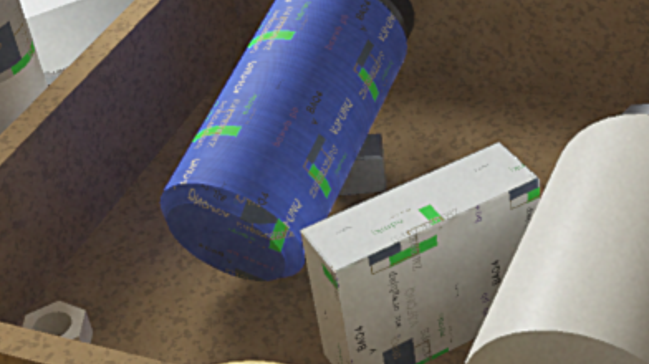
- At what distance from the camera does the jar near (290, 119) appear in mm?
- 547 millimeters
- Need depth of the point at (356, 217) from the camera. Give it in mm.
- 502 millimeters
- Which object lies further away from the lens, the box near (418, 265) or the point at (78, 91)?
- the point at (78, 91)
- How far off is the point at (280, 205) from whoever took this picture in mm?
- 531 millimeters
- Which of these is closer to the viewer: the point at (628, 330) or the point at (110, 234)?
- the point at (628, 330)
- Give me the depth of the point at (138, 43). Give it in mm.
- 634 millimeters
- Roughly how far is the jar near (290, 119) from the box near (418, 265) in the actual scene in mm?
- 91 millimeters
